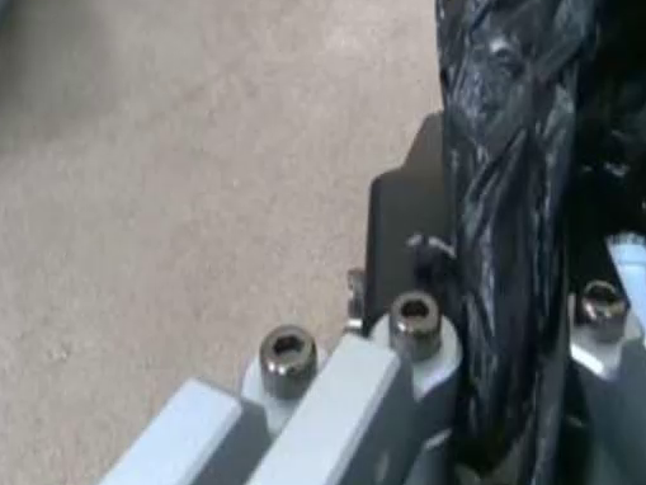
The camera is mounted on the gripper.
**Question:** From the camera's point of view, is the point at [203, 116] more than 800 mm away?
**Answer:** nope

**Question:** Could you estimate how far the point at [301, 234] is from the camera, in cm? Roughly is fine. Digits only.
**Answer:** 44

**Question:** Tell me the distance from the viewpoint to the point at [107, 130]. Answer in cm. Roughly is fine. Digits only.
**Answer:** 49

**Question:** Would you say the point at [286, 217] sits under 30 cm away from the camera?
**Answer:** nope

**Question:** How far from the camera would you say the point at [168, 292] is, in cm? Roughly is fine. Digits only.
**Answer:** 44

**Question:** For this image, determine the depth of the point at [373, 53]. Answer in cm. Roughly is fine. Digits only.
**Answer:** 49

